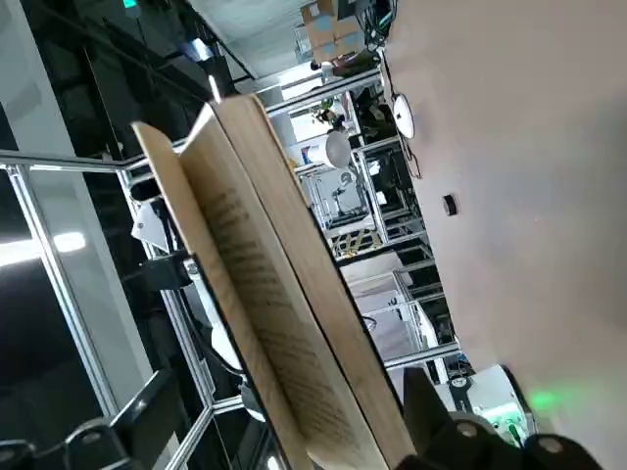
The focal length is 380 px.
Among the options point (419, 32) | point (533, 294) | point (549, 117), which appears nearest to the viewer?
point (549, 117)

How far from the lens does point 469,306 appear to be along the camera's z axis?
1.142 meters

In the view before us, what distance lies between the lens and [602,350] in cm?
47.1

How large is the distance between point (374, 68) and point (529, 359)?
117.7cm

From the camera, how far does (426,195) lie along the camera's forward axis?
1308mm

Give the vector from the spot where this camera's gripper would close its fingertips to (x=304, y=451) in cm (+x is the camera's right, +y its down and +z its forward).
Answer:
(0.3, 5.3, 3.3)

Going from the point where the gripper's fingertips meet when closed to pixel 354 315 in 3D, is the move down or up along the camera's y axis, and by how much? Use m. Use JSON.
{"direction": "up", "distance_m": 0.023}

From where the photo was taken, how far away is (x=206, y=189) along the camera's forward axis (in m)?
0.176

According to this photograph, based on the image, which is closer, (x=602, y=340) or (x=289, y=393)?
(x=289, y=393)

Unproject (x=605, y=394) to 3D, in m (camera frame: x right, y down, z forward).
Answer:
(0.379, 0.205, 0.491)

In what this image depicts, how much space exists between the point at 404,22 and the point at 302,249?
0.973 meters

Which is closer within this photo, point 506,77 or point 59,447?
point 59,447

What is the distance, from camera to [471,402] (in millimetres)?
891

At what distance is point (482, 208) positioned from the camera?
2.507 ft

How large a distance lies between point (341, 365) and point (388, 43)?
124.8cm

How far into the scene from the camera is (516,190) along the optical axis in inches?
22.80

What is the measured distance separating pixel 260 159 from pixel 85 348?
1245 mm

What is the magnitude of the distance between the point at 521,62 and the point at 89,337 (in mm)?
1293

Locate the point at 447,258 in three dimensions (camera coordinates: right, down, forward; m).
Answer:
(0.440, 0.071, 1.259)

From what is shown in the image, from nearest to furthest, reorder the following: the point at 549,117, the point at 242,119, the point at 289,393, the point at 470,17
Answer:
the point at 242,119 → the point at 289,393 → the point at 549,117 → the point at 470,17

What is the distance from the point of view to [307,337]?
6.07 inches

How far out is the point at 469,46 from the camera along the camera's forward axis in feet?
1.945

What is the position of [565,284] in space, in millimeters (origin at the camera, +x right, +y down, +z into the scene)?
(342, 65, 512)

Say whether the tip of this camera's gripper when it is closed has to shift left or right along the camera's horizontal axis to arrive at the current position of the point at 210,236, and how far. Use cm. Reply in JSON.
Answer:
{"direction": "left", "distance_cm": 4.3}

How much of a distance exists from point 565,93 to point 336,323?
0.400 metres

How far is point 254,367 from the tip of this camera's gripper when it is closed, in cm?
3.2

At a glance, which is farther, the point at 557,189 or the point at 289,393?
the point at 557,189
